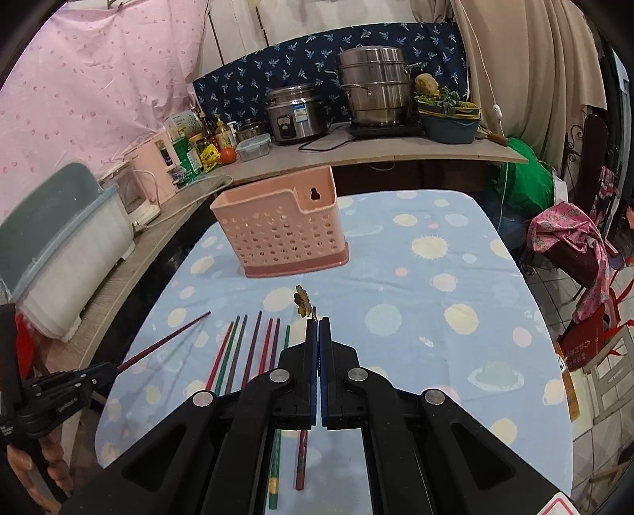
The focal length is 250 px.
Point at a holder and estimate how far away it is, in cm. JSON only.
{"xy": [281, 226], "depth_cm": 34.9}
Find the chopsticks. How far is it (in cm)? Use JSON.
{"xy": [251, 352], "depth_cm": 30.7}
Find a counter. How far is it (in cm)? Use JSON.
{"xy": [357, 159], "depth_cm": 68.1}
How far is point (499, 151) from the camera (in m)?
0.609
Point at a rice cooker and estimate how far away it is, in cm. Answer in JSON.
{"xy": [295, 113], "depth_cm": 85.6}
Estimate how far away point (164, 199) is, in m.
0.737
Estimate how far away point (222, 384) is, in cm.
27.9
